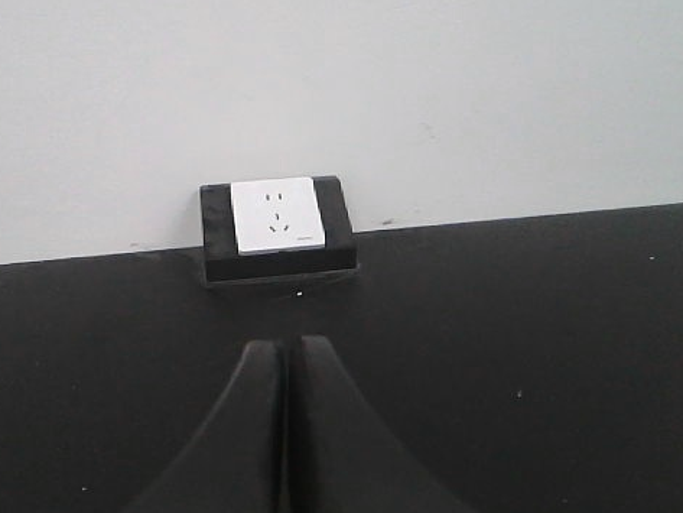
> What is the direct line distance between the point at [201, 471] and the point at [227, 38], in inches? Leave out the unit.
24.8
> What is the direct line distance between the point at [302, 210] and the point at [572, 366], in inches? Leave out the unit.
11.3
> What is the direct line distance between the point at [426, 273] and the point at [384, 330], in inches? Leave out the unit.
4.5
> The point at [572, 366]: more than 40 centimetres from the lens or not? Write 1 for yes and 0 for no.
1
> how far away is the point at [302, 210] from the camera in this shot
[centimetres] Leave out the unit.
69.6
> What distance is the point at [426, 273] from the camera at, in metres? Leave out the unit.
0.683
